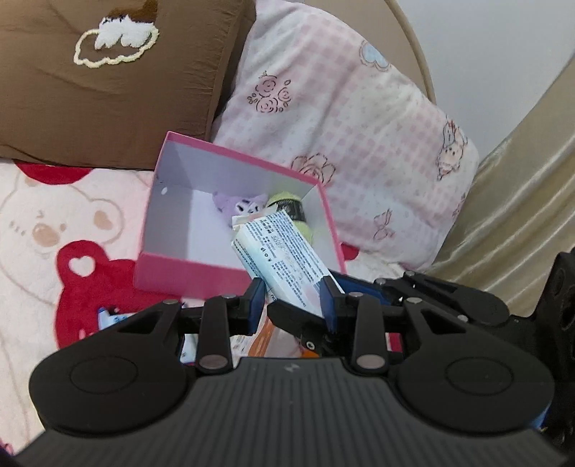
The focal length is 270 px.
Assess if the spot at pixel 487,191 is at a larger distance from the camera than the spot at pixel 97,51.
yes
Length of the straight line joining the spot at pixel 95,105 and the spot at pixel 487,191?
1.134 meters
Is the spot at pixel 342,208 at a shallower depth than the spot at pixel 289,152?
no
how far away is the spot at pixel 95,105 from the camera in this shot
0.301 meters
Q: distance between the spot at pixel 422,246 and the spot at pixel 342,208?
0.255 meters
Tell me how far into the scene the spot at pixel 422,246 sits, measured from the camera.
0.623 meters
